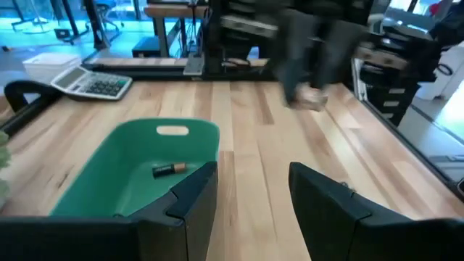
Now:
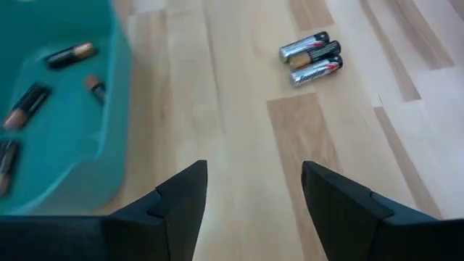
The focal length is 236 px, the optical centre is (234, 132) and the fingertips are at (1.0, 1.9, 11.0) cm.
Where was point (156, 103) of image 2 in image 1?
[226, 212]
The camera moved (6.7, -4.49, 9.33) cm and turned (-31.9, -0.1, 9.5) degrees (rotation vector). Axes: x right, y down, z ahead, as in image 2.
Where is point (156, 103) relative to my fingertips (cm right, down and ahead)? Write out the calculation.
Match in image 1: (226, 212)
Lens distortion: small
With the camera's turn undone = (226, 212) rotated by (31.9, 0.1, -9.5) degrees = (229, 78)
Parallax in x = 229 - 156 = 73 px
Pixels from centre = 229 - 234 = -5 px
Depth = (focal length × move right - pixels from centre × move ahead) / parallax = (236 × 6.7 - (-5) × 9.33) / 73 = (1581.2 - (-46.65)) / 73 = 1627.85 / 73 = 22.3 cm
Right of the camera = (x - centre x) × depth / focal length = (156 - 234) × 22.3 / 236 = -7.4 cm
Down from the camera = (y - centre y) × depth / focal length = (103 - 132) × 22.3 / 236 = -2.7 cm
From the fingertips = (right, down, depth) - fingertips = (-7.4, -2.7, 22.3) - (1.0, 1.9, 11.0) = (-8.4, -4.6, 11.3) cm
Would the fingertips close on that exact spot? no
